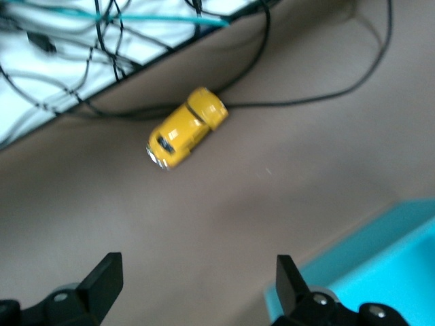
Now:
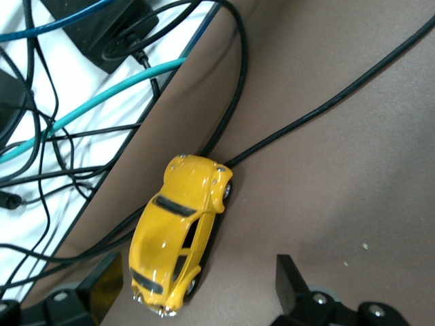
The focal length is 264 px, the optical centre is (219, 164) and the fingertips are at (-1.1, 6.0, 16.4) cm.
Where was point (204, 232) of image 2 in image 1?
[202, 135]
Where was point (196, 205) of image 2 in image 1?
[206, 120]
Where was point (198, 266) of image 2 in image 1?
[189, 151]
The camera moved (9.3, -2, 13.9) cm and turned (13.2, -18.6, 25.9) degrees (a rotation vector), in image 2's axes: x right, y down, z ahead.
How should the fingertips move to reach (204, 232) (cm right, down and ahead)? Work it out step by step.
Match in image 1: (202, 135)
Lens distortion: small
Without the rotation = (202, 135) rotated by (-13.2, 18.6, -25.9) degrees = (289, 186)
Disparity in x = 289 − 204 = 85 px
Pixels from centre = 289 − 219 = 70 px
Depth = (focal length × move right − pixels from centre × move ahead) / disparity = (264 × 9.3 − 70 × 13.9) / 85 = (2455.2 − 973) / 85 = 1482.2 / 85 = 17.4 cm
Right of the camera = (x − centre x) × depth / focal length = (204 − 219) × 17.4 / 264 = -1.0 cm
Down from the camera = (y − centre y) × depth / focal length = (232 − 164) × 17.4 / 264 = 4.5 cm
Offset = (right, down, depth) − fingertips = (-1.0, 4.5, 17.4) − (-1.1, 6.0, 16.4) = (0.1, -1.5, 1.0) cm
Between the fingers? maybe
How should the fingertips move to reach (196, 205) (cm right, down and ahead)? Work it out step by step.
Match in image 1: (206, 120)
Lens distortion: small
Without the rotation = (206, 120) rotated by (-13.2, 18.6, -25.9) degrees = (286, 170)
Disparity in x = 286 − 196 = 90 px
Pixels from centre = 286 − 219 = 67 px
Depth = (focal length × move right − pixels from centre × move ahead) / disparity = (264 × 9.3 − 67 × 13.9) / 90 = (2455.2 − 931.3) / 90 = 1523.9 / 90 = 16.9 cm
Right of the camera = (x − centre x) × depth / focal length = (196 − 219) × 16.9 / 264 = -1.5 cm
Down from the camera = (y − centre y) × depth / focal length = (205 − 164) × 16.9 / 264 = 2.6 cm
Offset = (right, down, depth) − fingertips = (-1.5, 2.6, 16.9) − (-1.1, 6.0, 16.4) = (-0.4, -3.4, 0.5) cm
Between the fingers? no
